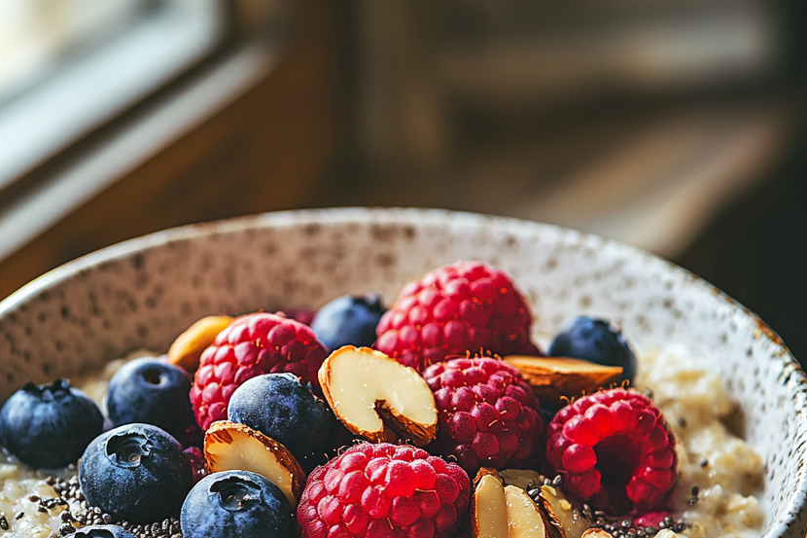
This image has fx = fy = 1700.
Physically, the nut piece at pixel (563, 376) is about 0.8 inches in length.
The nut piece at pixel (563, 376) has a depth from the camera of 11.1 inches.
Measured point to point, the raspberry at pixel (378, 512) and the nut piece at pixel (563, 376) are 2.1 inches apart.
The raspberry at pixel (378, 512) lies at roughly 9.7 inches from the camera.
